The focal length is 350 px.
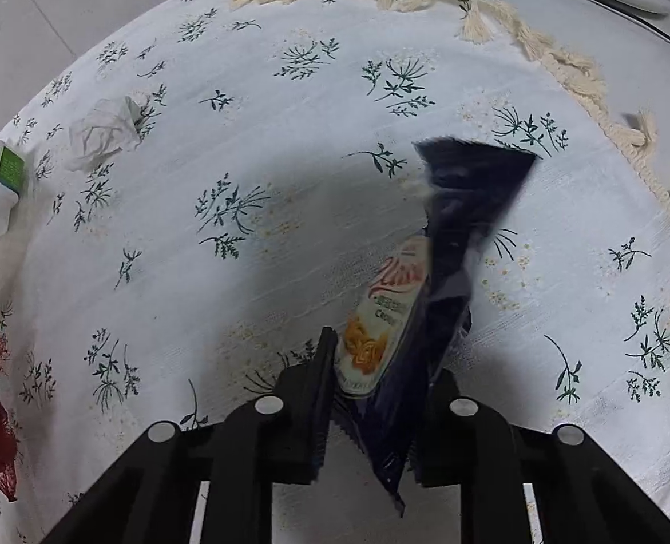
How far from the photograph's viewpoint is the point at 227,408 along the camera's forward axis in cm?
13.3

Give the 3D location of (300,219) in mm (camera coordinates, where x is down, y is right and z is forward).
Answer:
(-22, -15, 151)

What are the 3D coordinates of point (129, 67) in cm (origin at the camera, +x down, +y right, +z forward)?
(-16.6, -17.9, 22.2)

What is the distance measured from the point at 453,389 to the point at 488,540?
0.152 feet

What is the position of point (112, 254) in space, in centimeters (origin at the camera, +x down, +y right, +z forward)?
(-0.8, -12.3, 16.6)

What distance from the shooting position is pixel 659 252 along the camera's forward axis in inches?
4.56

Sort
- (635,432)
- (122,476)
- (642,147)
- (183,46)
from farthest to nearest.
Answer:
(183,46)
(642,147)
(635,432)
(122,476)

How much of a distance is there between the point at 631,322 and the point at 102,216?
0.280 metres

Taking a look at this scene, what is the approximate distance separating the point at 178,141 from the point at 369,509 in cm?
20.6

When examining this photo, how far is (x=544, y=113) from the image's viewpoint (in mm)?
147

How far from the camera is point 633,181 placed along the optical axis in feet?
0.420

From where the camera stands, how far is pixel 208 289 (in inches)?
5.88

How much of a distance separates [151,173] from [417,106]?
15.0cm

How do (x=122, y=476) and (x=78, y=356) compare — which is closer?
(x=122, y=476)

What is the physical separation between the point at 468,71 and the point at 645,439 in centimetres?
20.8

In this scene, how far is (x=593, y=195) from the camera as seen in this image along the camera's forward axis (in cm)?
13.1

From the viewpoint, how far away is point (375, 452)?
0.085 metres

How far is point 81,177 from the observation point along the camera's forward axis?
191mm

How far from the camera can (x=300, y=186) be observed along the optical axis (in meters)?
0.156

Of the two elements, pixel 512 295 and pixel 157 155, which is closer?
pixel 512 295

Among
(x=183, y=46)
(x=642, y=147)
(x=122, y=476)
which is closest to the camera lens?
(x=122, y=476)

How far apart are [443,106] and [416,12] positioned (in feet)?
0.304

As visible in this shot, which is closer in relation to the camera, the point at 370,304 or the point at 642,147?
the point at 370,304
